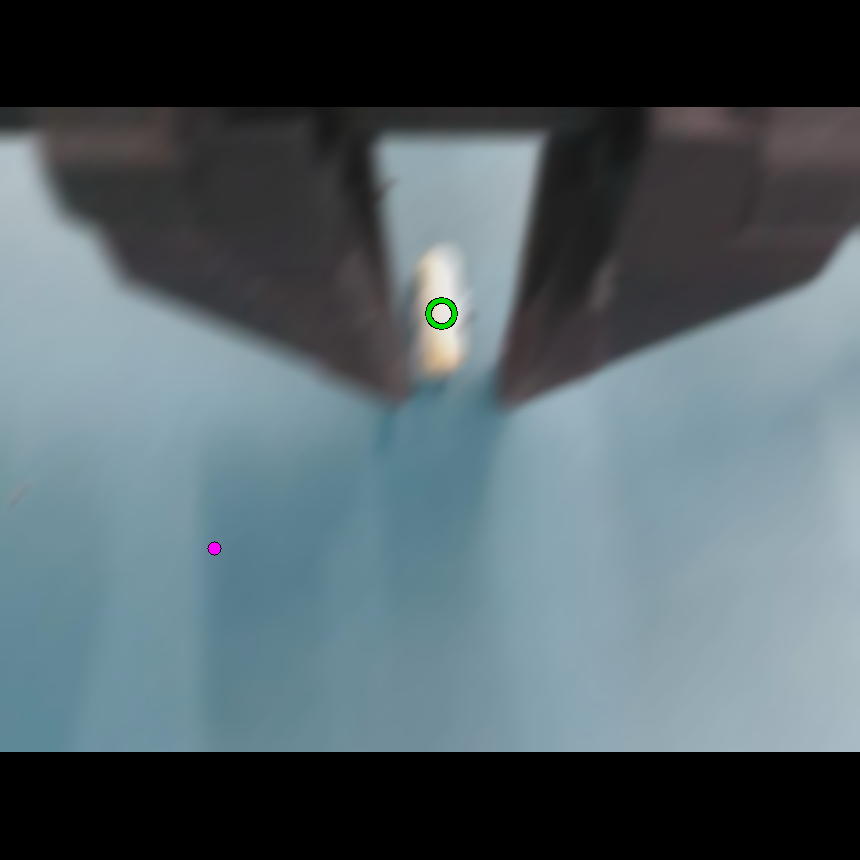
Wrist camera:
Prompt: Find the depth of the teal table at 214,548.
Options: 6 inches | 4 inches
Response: 6 inches

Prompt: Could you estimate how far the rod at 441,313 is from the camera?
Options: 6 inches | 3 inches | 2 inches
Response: 6 inches

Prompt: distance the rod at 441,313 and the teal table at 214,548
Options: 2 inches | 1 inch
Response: 2 inches

